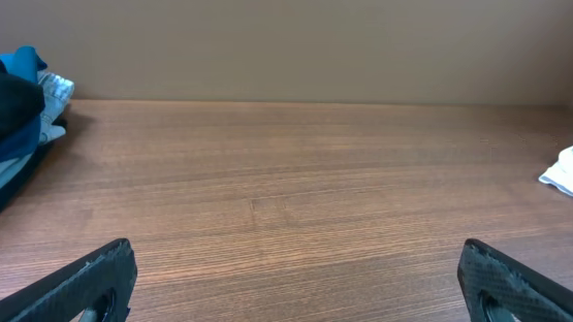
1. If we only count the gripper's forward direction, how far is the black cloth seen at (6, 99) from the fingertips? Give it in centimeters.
23.6
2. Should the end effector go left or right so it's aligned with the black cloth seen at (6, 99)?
left
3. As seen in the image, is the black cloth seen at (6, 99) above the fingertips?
yes
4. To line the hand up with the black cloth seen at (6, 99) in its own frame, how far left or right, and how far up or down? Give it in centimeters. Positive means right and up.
-28.8, -3.8
